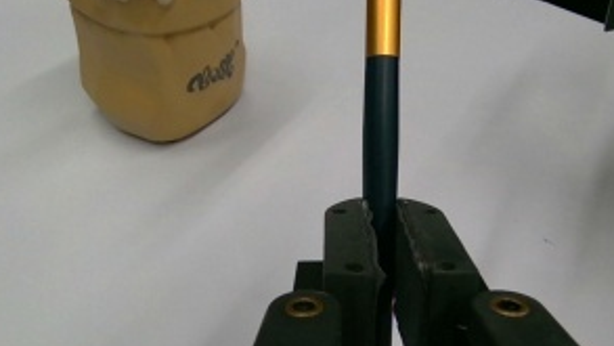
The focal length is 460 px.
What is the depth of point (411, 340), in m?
0.090
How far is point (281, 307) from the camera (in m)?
0.074
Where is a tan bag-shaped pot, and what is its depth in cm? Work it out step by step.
Position in the image: (162, 68)
Endpoints: (80, 65), (244, 65)
Apparent size = 244 - 80 = 164 px
Actual size ≈ 7.7 cm
Depth = focal length × actual size / apparent size = 460 × 7.7 / 164 = 21.6 cm
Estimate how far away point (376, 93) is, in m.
0.096
